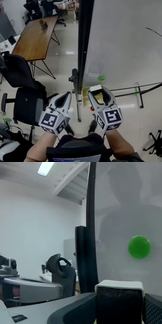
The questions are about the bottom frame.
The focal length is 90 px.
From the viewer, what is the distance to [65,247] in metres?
2.63

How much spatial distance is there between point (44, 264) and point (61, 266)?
1.81 metres

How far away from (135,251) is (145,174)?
123 mm

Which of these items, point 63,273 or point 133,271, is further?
point 63,273

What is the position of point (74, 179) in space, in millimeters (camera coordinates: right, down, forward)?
(-320, -1710, 2301)

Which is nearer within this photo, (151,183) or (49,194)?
(151,183)

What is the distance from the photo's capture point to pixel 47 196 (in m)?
2.58

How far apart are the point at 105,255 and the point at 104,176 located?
15.7 centimetres

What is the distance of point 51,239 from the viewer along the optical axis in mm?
2560

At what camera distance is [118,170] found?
0.437 feet

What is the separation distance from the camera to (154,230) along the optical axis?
0.276 ft

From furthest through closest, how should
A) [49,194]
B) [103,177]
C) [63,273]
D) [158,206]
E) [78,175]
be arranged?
[49,194]
[78,175]
[63,273]
[103,177]
[158,206]

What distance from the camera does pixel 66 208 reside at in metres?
2.89

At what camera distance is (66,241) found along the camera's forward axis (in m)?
2.61

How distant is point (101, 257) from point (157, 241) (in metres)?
0.09

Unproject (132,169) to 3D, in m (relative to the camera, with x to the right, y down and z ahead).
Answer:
(0.073, -0.131, 0.111)

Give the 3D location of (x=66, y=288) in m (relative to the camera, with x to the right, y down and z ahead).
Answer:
(-0.121, 0.329, 0.641)

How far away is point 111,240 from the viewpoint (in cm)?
13.1

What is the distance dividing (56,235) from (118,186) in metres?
2.63

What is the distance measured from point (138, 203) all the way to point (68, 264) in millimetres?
841

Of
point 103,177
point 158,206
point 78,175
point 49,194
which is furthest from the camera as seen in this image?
point 49,194

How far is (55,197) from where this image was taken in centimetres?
272.6

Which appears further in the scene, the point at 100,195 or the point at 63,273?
the point at 63,273
